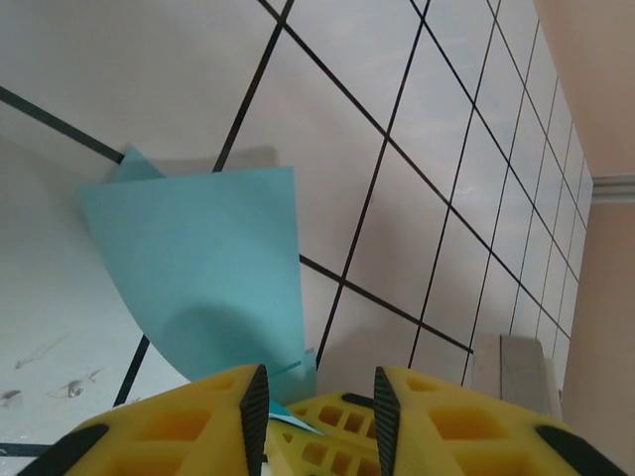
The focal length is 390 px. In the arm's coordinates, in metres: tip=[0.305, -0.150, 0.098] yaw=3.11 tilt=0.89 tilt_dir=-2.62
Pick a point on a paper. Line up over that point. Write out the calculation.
Paper: pixel (199, 248)
Going straight down, the gripper lands at: (159, 320)
Offset right in the image ≈ 0.018 m
Offset up in the image ≈ 0.029 m
Image right, in the arm's axes = (cos(yaw), sin(yaw)) = (cos(3.11), sin(3.11)) = (-1.000, 0.032)
Image up, in the arm's axes = (-sin(yaw), cos(yaw)) = (-0.032, -1.000)
Move = offset right × image right + offset up × image up = 0.018 × (-1.000, 0.032) + 0.029 × (-0.032, -1.000) = (-0.019, -0.028) m
Goal = tip + move = (0.305, -0.150) + (-0.019, -0.028) = (0.286, -0.178) m
Length of the move = √((-0.019)² + (-0.028)²) = 0.034 m
Lined up already (within 0.02 m)? 0.034 ≥ 0.02, so no
